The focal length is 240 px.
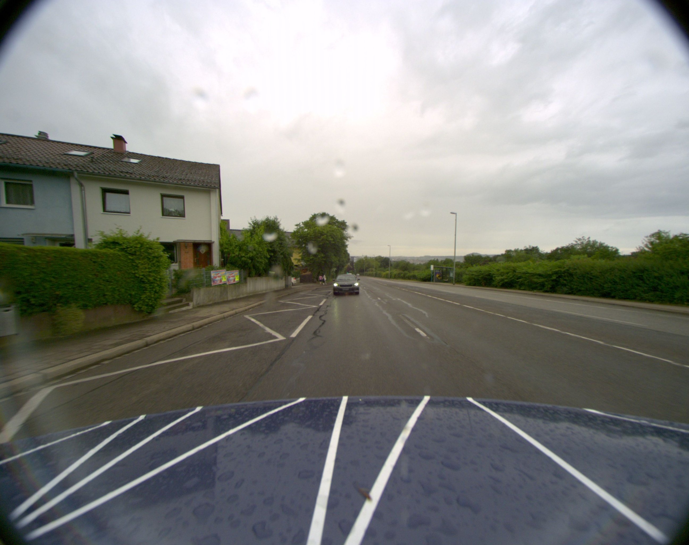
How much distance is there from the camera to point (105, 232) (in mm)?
12760

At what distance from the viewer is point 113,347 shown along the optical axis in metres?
5.30

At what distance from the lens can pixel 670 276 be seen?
39.3 feet

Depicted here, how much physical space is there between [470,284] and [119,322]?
33.6 metres

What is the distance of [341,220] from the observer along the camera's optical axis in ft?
154

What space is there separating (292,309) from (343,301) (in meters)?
3.76

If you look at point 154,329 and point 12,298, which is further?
point 154,329

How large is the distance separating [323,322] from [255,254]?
873 cm

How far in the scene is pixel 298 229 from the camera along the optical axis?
35.9 meters

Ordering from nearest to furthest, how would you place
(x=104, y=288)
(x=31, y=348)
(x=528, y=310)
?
(x=31, y=348) < (x=104, y=288) < (x=528, y=310)

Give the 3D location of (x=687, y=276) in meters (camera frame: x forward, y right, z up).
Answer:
(11.23, 15.87, -0.06)

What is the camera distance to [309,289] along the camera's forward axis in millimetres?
25202

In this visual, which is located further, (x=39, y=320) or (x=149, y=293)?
(x=149, y=293)

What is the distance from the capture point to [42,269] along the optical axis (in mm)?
5102

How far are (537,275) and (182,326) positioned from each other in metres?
25.0

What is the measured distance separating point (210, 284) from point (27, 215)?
9193mm

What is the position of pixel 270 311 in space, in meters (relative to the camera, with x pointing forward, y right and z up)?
(11.10, -3.45, -1.66)

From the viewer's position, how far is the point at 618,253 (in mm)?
68939

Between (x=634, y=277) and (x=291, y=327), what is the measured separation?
19016 mm

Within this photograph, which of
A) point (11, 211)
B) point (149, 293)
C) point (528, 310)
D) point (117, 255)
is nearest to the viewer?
point (117, 255)

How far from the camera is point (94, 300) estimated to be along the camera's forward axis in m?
6.30

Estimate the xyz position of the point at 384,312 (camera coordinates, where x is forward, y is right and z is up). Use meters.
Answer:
(9.88, 1.57, -1.51)

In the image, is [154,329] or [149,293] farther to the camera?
[149,293]
